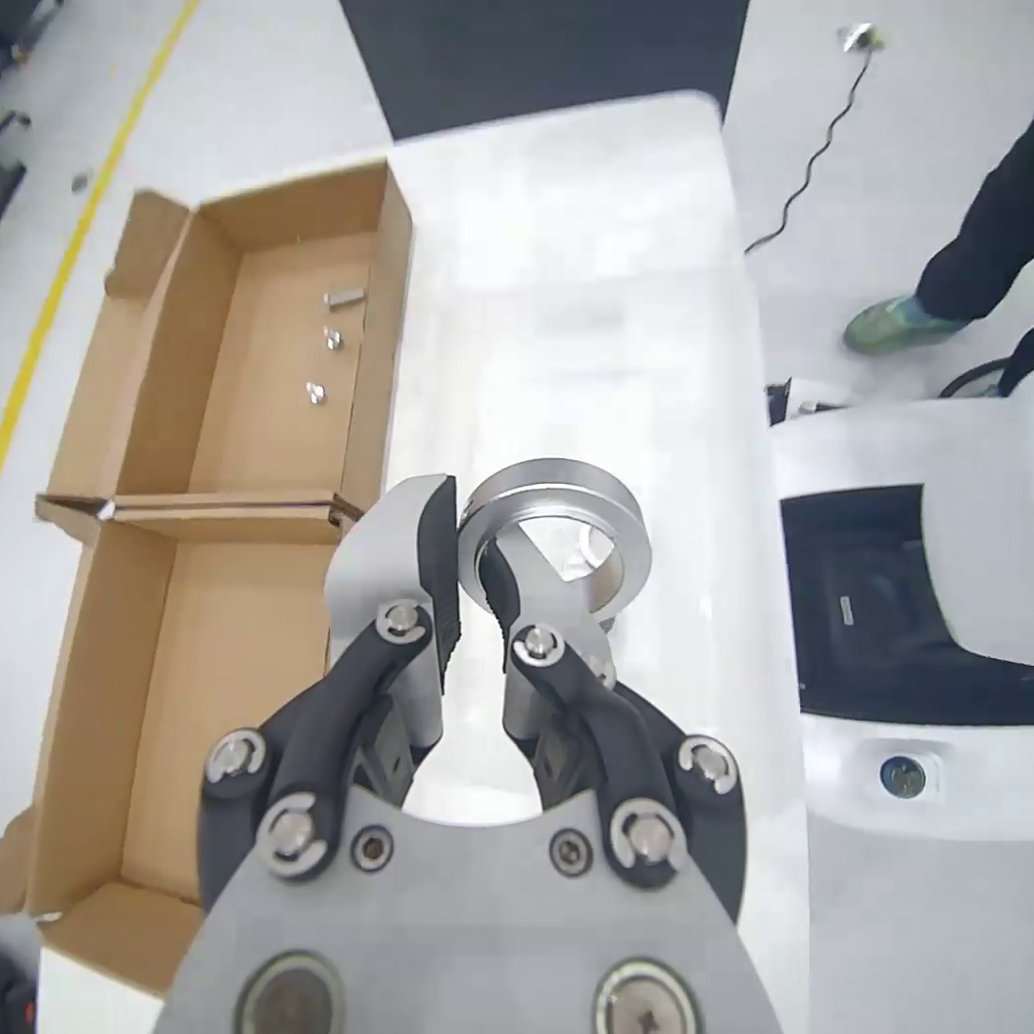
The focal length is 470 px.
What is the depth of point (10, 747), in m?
1.24
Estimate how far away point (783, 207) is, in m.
1.17
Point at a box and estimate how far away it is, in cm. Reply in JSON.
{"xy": [227, 461], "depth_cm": 44.2}
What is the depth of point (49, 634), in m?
1.31
